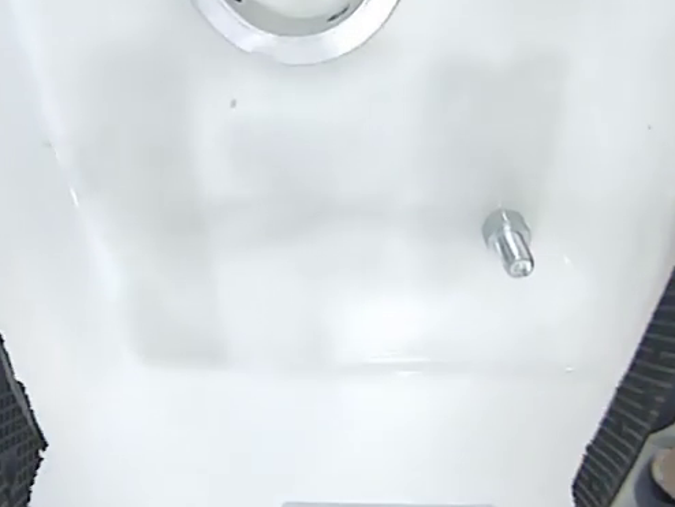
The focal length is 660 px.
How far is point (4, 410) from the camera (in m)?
0.102
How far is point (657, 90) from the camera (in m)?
0.161
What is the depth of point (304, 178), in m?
0.181
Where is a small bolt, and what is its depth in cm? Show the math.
Pixel: (511, 241)
Edges: (498, 209), (521, 278)
Apparent span = sqrt((521 - 498)^2 + (278 - 209)^2) = 73 px
Physical span: about 2.1 cm
Distance = focal length * physical span / apparent span = 660 * 2.1 / 73 = 19.0 cm
